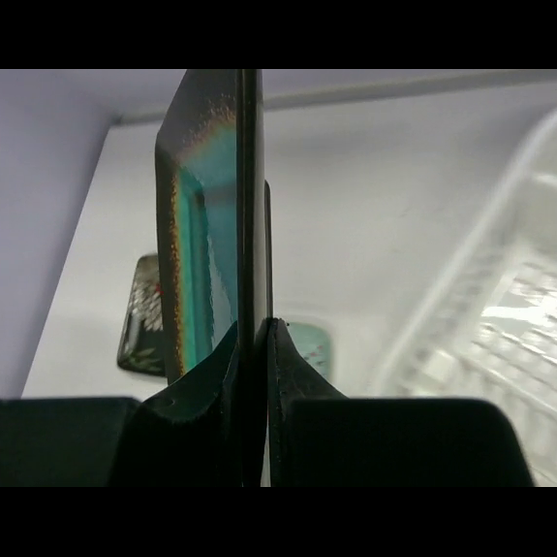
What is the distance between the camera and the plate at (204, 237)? 0.223 m
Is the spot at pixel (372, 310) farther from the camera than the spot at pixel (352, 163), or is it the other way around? the spot at pixel (352, 163)
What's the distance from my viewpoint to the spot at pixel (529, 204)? 0.455 m
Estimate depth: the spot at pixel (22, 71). 0.664 m
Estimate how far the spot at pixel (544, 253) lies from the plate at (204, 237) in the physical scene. 0.397 m
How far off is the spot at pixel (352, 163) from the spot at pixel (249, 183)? 0.500 m
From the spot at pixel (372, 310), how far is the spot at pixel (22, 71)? 0.722 m
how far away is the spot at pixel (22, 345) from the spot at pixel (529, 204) 0.859 m
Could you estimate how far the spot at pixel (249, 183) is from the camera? 0.104 m
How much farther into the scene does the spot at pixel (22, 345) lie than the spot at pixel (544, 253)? 0.292 m
